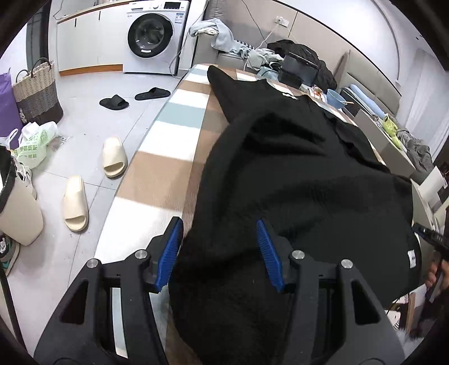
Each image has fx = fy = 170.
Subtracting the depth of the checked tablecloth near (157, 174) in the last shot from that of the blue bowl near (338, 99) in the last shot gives seven hundred ninety-six millimetres.
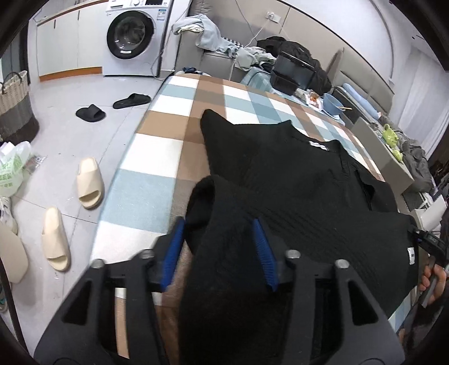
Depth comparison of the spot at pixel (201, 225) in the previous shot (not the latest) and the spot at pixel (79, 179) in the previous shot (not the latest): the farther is the spot at pixel (79, 179) in the previous shot (not the latest).
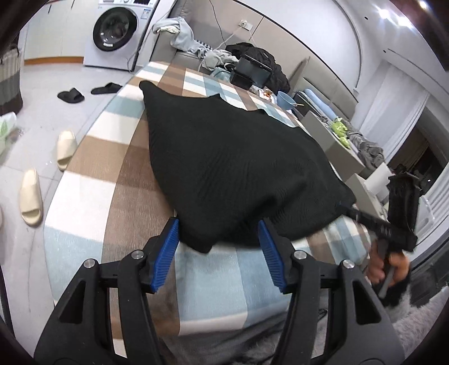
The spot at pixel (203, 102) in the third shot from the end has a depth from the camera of three hundred three millimetres.
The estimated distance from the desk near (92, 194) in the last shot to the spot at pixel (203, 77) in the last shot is five hundred fifty-one millimetres.
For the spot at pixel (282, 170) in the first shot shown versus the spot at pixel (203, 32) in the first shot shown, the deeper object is the spot at pixel (203, 32) in the first shot shown.
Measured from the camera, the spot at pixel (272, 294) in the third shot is one hundred fifty millimetres away.
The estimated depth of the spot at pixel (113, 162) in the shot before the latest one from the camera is seven hundred seventy-one millimetres.
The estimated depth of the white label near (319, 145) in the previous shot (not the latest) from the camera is three hundred forty-three millimetres.
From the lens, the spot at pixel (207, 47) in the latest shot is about one thousand four hundred fifty millimetres away.
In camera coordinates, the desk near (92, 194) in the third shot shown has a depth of one hundred forty-one millimetres.
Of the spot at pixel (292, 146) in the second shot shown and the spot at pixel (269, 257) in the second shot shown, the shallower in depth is the spot at pixel (269, 257) in the second shot shown.
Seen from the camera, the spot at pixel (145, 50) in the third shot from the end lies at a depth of one thousand three hundred twenty-three millimetres.
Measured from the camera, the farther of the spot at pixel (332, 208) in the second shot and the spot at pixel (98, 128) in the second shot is the spot at pixel (98, 128) in the second shot.
